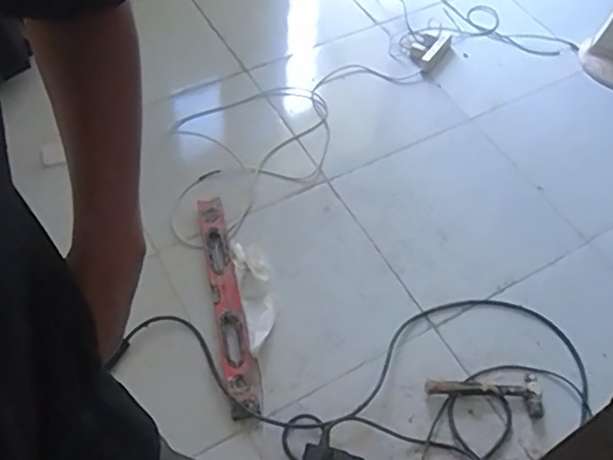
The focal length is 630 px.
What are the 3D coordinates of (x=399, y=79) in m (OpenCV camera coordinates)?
(0.306, -0.497, 2.075)

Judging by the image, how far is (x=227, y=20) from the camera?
7.027 ft

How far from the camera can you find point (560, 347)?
1.49 m

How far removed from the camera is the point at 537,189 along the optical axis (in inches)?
70.03

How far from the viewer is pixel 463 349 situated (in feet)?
4.82

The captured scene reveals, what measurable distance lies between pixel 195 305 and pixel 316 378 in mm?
341

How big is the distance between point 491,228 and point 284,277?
0.59 meters

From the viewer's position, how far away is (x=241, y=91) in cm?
196.4

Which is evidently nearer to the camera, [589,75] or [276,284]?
[276,284]

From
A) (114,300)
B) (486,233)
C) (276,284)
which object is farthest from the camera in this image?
(486,233)

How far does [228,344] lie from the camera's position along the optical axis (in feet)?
4.71

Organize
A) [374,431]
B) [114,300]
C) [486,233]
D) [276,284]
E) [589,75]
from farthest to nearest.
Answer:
[589,75], [486,233], [276,284], [374,431], [114,300]

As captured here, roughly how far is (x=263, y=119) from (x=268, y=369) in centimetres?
81.6

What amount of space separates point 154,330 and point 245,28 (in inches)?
46.62

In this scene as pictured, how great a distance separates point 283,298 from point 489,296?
1.687 feet

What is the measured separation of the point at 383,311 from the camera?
150.9cm

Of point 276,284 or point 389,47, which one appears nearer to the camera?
point 276,284

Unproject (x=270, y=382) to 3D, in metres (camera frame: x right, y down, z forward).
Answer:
(-0.079, 0.336, 1.387)

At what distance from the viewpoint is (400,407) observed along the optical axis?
1.38 metres

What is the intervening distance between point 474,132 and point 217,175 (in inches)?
30.78

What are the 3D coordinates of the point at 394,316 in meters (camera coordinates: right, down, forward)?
(0.210, 0.208, 1.509)

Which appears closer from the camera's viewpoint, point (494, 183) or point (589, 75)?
point (494, 183)

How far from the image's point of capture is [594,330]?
1.52 m
